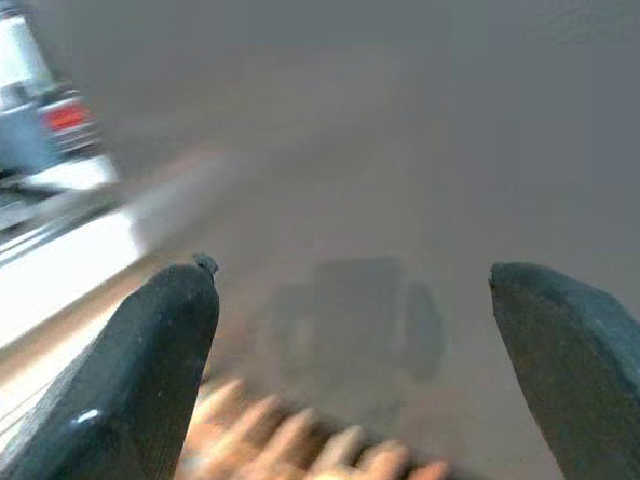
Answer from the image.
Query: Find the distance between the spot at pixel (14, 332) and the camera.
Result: 0.357 m
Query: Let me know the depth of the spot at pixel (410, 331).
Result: 0.287 m
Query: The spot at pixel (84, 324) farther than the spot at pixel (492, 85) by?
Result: 0.218 m
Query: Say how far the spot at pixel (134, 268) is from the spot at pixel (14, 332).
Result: 0.110 m
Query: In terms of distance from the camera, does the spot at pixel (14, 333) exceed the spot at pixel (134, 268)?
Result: no
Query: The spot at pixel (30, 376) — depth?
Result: 0.378 m
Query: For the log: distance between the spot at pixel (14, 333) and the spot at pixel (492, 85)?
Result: 0.391 m
